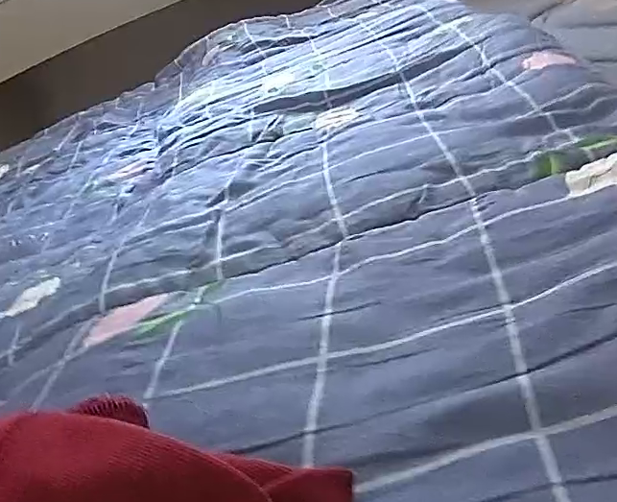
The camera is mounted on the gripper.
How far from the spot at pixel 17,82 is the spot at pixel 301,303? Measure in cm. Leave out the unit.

197.4

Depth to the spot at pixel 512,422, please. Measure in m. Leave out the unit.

0.199

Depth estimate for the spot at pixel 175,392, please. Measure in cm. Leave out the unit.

26.8

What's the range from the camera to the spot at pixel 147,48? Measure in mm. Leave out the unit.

1896

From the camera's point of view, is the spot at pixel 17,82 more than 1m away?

Yep

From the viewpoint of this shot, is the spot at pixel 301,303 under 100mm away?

Nope

